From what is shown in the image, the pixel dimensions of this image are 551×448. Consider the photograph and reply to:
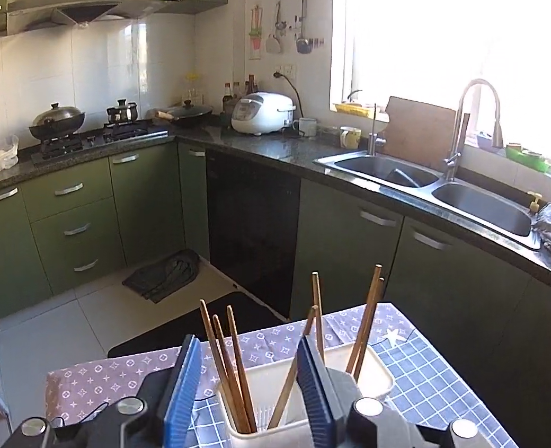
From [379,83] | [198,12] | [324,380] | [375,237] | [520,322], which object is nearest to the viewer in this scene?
[324,380]

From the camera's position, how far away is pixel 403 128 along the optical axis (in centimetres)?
132.2

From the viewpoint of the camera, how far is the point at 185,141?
1.63 meters

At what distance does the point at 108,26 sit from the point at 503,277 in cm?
233.9

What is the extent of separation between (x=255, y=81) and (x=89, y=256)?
139.5 centimetres

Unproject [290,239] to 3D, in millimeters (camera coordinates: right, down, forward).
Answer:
(57, 62, 1281)

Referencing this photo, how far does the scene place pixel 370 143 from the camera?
1356 millimetres

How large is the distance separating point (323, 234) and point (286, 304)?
1.468ft

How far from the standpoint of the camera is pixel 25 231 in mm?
1238

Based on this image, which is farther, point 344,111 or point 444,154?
point 344,111

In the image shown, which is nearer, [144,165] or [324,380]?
[324,380]

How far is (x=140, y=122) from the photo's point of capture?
1782 mm

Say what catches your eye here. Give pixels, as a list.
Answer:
- sink (479, 210)

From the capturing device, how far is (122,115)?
1.66m

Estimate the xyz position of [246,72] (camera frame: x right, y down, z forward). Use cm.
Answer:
(-16.4, -96.6, 190.7)

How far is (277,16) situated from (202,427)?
194.9 centimetres

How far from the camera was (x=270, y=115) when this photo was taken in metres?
1.58

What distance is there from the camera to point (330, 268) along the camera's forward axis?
1.16m
